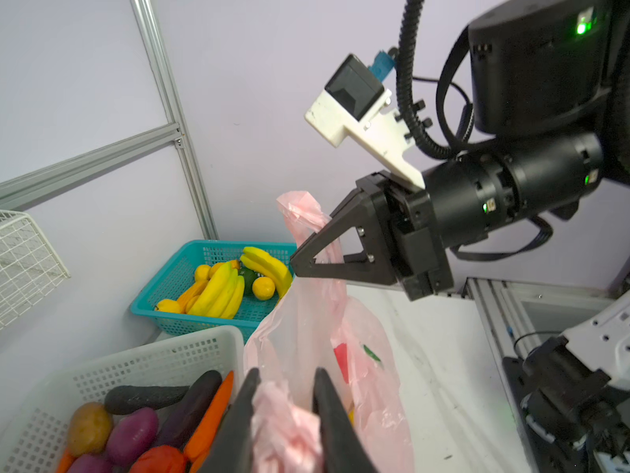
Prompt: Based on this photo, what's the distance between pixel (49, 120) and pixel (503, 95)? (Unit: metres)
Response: 0.589 m.

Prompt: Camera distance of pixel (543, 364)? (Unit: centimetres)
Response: 38.2 cm.

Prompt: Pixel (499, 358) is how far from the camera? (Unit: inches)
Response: 21.2 in.

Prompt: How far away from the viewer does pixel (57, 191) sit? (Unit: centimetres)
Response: 40.7 cm.

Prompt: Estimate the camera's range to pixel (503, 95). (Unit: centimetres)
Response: 16.1 cm.

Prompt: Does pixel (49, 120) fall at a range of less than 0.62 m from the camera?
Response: Yes.

